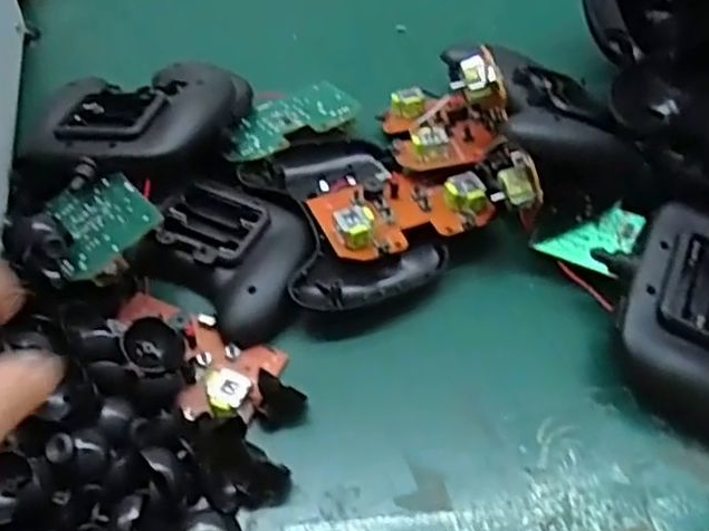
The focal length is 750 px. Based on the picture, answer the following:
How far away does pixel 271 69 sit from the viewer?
0.536 meters

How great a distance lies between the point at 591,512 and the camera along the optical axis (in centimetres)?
33.2

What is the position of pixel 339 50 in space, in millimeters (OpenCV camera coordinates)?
(-11, -157, 549)

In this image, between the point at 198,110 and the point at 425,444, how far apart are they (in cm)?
22.2

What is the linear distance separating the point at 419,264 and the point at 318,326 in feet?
0.216

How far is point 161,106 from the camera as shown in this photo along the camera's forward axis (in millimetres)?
422

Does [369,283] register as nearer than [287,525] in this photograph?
No

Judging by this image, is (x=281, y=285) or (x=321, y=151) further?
(x=321, y=151)

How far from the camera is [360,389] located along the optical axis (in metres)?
0.368

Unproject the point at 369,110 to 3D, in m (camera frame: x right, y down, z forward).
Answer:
(0.009, -0.099, 0.482)

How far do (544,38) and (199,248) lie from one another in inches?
11.28

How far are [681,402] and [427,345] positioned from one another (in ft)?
0.385

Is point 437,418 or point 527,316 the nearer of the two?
point 437,418

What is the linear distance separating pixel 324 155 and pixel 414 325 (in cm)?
12.3

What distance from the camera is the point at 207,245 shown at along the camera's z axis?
0.396 meters

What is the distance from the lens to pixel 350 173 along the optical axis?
443mm

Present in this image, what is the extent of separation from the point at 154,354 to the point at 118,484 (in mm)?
65

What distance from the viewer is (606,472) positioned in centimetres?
34.5

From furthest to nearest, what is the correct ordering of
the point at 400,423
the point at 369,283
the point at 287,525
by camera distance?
the point at 369,283, the point at 400,423, the point at 287,525

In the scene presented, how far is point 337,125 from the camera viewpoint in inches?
17.75

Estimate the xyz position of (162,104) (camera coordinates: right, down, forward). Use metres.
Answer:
(-0.112, -0.094, 0.426)

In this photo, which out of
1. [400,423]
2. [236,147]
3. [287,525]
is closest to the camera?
[287,525]

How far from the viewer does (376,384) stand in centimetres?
37.1
